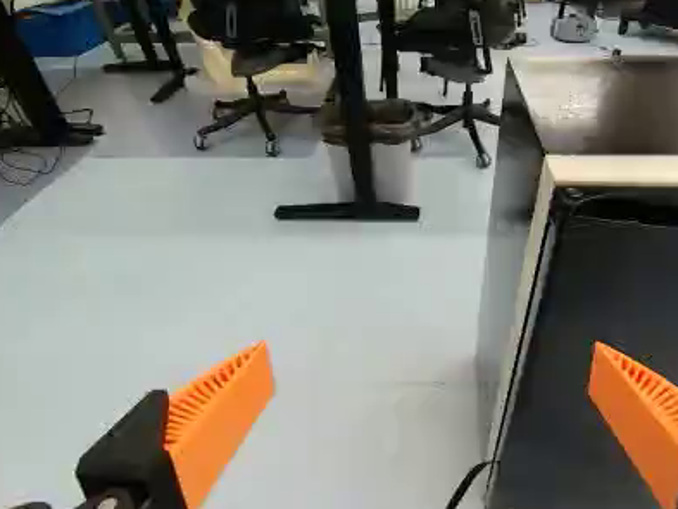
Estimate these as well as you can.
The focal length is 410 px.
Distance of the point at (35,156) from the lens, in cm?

246.0 cm

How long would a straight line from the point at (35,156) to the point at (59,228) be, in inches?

32.1 in

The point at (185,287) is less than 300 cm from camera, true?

yes

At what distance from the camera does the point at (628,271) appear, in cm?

34.3 cm

